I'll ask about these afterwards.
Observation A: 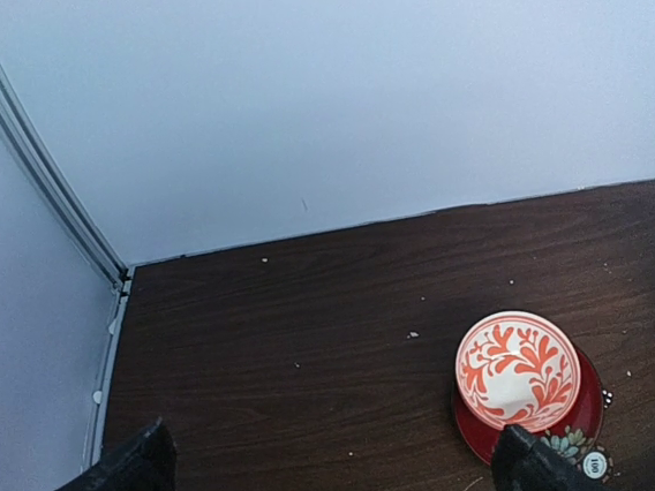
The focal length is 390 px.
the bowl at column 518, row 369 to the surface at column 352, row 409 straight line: 0.166 metres.
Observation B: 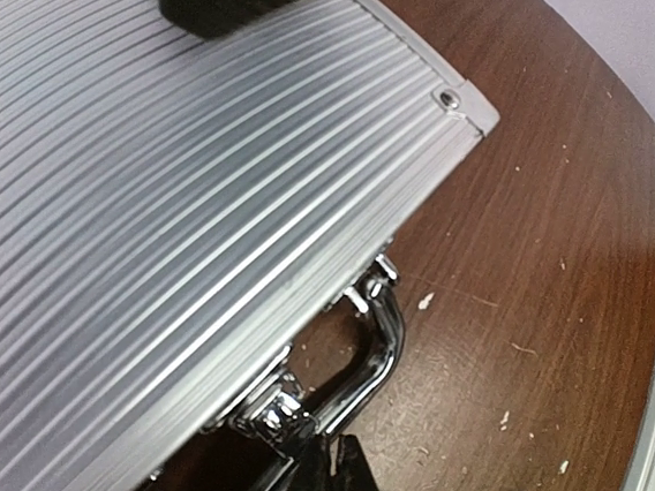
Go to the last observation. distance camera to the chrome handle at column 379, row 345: 0.127 metres.
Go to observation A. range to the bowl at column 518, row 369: 0.329 metres.
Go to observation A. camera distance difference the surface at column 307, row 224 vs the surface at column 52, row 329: 0.138 metres.
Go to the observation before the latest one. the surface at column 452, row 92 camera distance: 0.403 metres.
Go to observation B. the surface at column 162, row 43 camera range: 0.076 metres.
